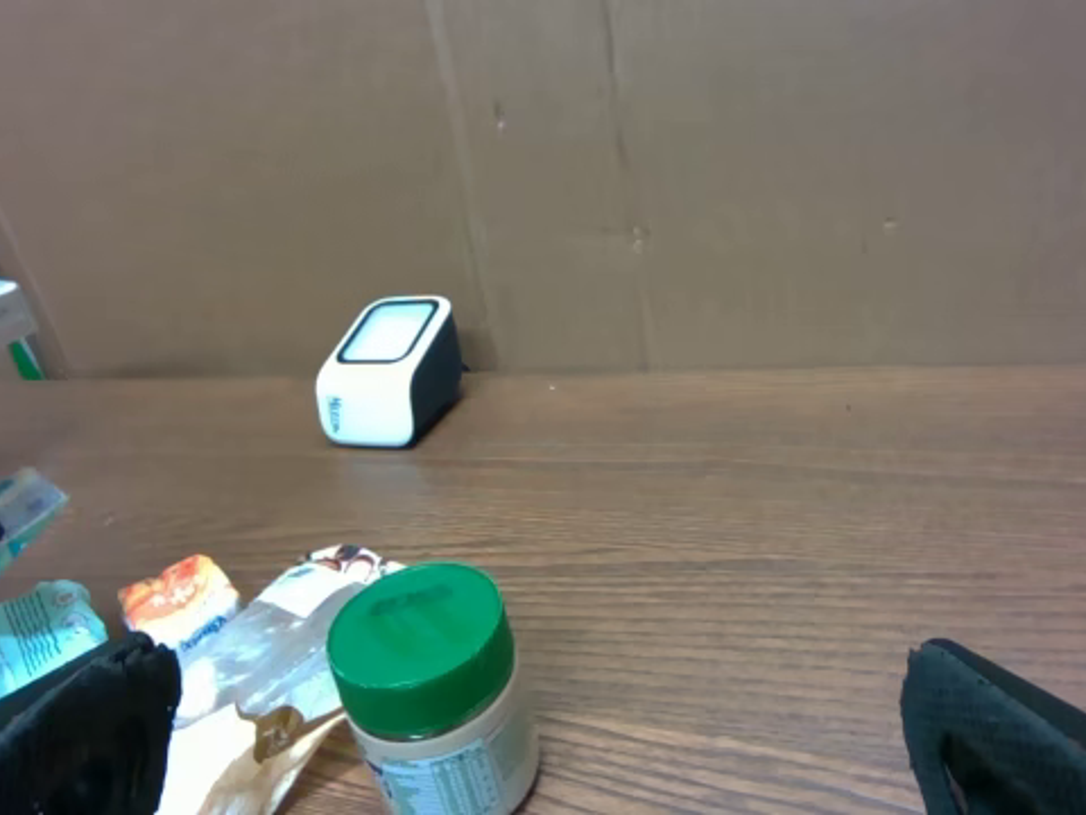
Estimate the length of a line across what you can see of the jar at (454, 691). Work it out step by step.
Actual size ≈ 6.1 cm
Opposite edges: (349, 719), (520, 674)
Size in pixels = √((520 - 349)² + (719 - 674)²) = 177 px
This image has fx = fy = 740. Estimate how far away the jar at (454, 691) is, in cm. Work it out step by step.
Distance from the camera = focal length × actual size / size in pixels = 740 × 6.1 / 177 = 25.5 cm
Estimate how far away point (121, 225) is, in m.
0.795
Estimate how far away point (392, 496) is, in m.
0.518
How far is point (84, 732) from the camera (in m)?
0.073
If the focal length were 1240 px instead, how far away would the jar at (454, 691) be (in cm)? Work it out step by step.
Distance from the camera = focal length × actual size / size in pixels = 1240 × 6.1 / 177 = 42.7 cm
